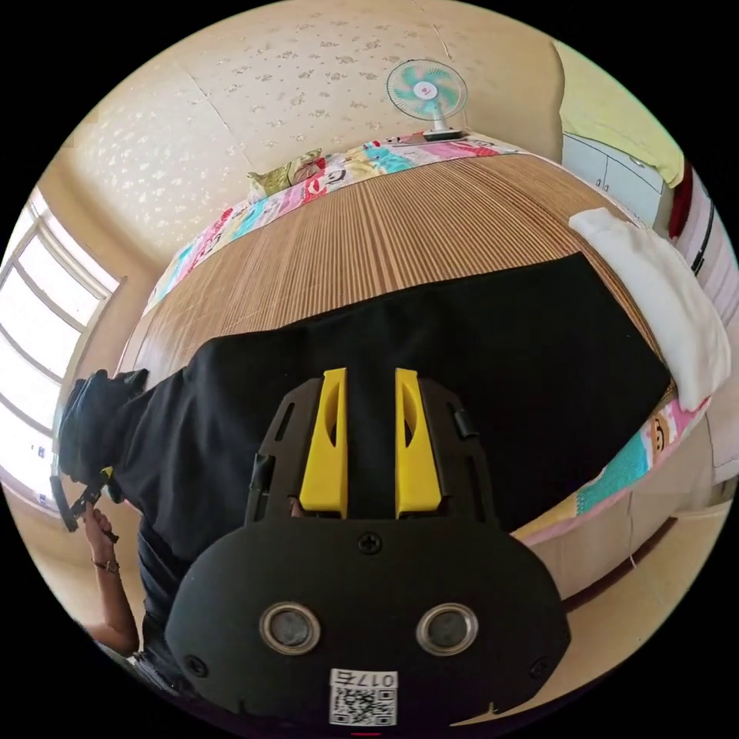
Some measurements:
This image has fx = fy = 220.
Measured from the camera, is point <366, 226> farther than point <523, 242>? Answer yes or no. yes
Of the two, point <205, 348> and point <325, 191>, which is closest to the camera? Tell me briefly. Of point <205, 348> and point <325, 191>, nearest the camera position is point <205, 348>.
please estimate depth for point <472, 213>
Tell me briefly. From the lens, point <472, 213> is about 0.318 meters away.
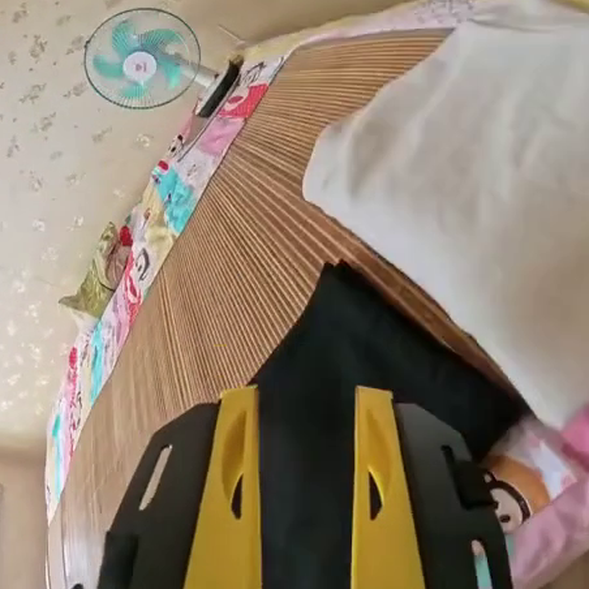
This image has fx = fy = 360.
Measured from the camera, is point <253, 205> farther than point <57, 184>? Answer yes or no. no
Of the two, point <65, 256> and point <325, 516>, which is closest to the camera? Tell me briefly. Of point <65, 256> and point <325, 516>, nearest the camera position is point <325, 516>.
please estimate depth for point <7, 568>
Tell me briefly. From the lens, point <7, 568> is about 1.306 meters away.
